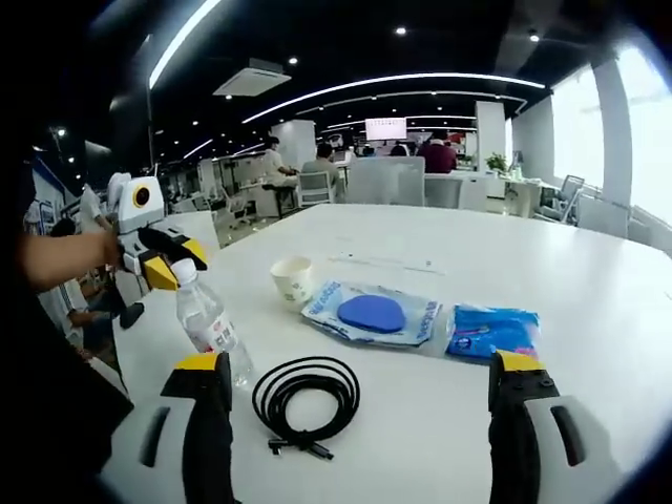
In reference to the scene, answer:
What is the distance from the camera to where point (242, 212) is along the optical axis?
4.314 metres

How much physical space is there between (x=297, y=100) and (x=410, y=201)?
437.2 cm

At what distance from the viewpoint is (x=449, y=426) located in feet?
0.564

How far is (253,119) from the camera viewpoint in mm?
4434

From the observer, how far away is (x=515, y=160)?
3931 millimetres

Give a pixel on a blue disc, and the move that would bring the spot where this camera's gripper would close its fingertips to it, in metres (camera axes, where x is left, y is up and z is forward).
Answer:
[370, 313], offset (-0.015, -0.038, 0.224)

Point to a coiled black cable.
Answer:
(308, 394)

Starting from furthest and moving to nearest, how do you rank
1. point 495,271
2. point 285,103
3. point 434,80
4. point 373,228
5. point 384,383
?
point 285,103 > point 434,80 > point 373,228 > point 495,271 > point 384,383

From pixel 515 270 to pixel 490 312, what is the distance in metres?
0.273

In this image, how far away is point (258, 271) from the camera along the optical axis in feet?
1.817

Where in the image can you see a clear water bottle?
(210, 326)

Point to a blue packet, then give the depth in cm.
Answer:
[494, 331], 25.0 cm

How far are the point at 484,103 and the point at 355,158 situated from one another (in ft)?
16.003

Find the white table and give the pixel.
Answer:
[588, 305]

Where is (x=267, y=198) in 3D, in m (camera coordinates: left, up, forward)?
(1.777, 1.173, 4.194)

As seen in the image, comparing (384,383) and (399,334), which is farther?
(399,334)

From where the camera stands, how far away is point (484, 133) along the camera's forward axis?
394.9 cm

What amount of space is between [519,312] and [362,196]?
1.127 meters

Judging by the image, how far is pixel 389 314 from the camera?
13.60 inches

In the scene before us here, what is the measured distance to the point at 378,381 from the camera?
24.7cm

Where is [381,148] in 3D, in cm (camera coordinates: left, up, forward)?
(-42.9, 166.5, 312.7)

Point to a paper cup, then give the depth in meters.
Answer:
[292, 278], 0.354 meters

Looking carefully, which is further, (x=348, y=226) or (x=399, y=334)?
(x=348, y=226)
